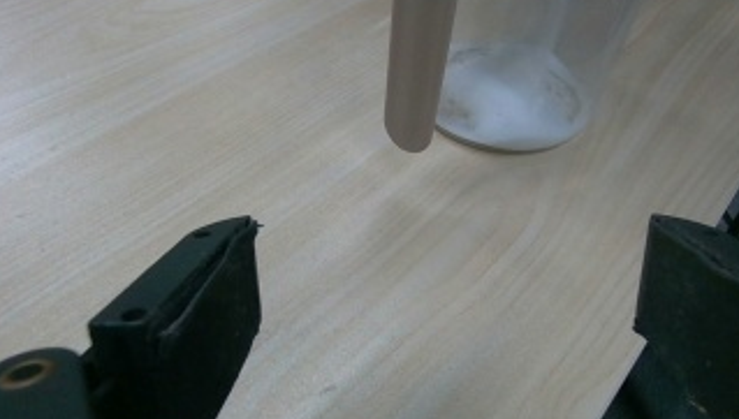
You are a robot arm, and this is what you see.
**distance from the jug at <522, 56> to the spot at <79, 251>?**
15.2 cm.

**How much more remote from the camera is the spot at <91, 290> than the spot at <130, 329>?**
9.1 cm.

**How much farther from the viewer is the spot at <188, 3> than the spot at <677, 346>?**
17.7 cm.

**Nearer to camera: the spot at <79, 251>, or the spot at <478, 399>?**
The spot at <478, 399>.

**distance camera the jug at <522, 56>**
15.9 cm.

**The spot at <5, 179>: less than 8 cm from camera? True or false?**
False.

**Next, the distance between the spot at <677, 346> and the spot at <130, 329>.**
8.2 cm.

